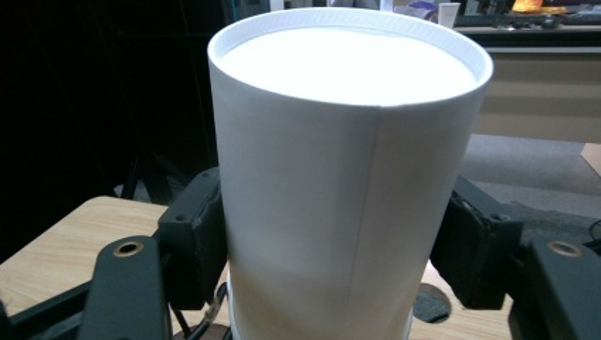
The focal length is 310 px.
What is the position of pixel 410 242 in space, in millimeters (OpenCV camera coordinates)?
(23, 15, 64)

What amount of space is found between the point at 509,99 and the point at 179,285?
1491mm

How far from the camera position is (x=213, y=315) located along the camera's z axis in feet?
1.062

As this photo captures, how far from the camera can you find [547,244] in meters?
0.062

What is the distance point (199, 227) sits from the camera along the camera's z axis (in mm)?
68

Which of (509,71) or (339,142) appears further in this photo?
(509,71)

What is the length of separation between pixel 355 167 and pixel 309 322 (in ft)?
0.139

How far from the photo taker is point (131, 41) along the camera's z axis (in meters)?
1.171

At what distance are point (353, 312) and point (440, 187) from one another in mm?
34

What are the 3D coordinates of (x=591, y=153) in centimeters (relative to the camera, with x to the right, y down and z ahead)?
(157.8, -8.6, 165.4)

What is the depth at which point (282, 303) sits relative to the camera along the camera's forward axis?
0.234 feet

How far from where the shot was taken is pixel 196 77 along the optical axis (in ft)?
3.950

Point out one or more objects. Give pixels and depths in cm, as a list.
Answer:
- cup (340, 176): 5.1 cm

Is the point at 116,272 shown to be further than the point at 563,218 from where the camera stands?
No

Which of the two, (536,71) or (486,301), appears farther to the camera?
(536,71)

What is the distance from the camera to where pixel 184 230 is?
6.7cm

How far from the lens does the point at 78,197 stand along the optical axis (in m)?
1.193

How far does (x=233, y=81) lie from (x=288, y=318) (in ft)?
0.181
